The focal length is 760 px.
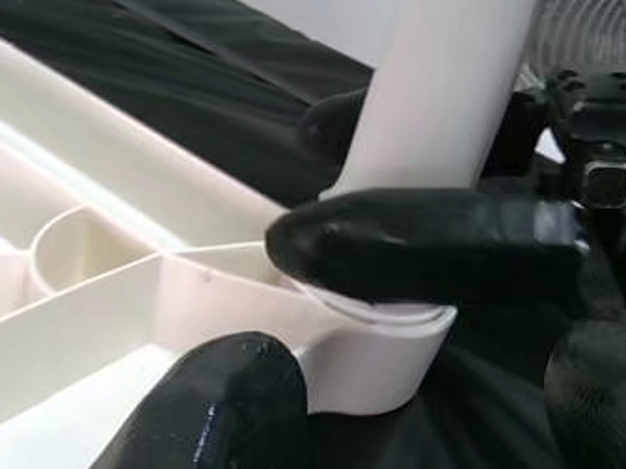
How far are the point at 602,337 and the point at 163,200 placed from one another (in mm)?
181

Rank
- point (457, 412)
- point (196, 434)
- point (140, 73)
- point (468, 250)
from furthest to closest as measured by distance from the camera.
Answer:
1. point (140, 73)
2. point (457, 412)
3. point (468, 250)
4. point (196, 434)

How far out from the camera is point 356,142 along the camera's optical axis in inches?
8.16

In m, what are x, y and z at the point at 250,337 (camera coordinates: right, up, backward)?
(-0.008, -0.013, -0.095)

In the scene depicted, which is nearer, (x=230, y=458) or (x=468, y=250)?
(x=230, y=458)

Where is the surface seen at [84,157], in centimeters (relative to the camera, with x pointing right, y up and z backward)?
(-7.4, 2.5, -25.8)

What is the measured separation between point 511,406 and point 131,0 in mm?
403

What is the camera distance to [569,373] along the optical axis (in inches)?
3.46

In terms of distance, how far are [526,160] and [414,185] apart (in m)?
0.05

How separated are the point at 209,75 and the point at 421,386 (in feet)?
0.90

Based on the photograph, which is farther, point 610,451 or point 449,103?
point 449,103

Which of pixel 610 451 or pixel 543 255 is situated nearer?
pixel 610 451

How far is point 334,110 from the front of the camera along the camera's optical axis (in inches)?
10.12

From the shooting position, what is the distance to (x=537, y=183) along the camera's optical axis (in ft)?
0.69

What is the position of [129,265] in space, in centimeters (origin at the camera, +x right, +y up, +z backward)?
(-4.5, -0.8, -19.2)

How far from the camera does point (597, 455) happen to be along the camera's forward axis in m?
0.08

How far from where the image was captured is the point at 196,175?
0.793 ft

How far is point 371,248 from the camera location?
0.18 meters

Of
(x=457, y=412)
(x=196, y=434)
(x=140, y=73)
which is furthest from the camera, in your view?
(x=140, y=73)

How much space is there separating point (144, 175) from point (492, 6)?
122mm

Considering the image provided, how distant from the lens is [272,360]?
89mm

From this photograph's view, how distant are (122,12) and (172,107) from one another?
150 millimetres

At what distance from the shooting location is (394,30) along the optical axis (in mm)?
197
